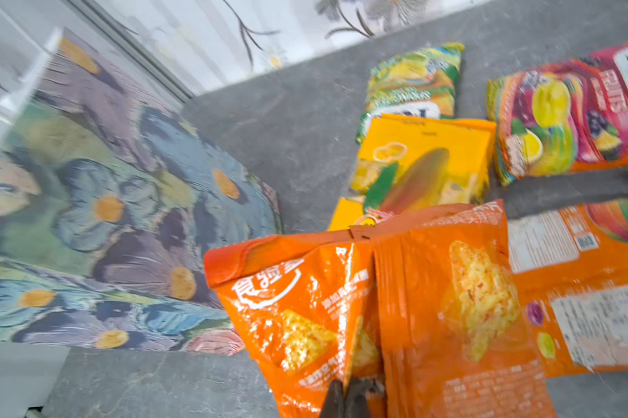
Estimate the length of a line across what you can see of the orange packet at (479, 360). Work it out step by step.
True size ≈ 5.1 cm
Opposite edges: (386, 386), (532, 346)
Apparent size = √((532 − 386)² + (386 − 346)²) = 151 px
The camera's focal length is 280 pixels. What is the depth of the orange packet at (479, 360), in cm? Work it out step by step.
Distance = focal length × true size / apparent size = 280 × 5.1 / 151 = 9.5 cm
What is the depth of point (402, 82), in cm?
36.2
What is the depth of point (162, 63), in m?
0.70
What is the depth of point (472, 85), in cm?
36.2
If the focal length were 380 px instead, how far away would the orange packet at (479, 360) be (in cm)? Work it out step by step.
Distance = focal length × true size / apparent size = 380 × 5.1 / 151 = 12.8 cm
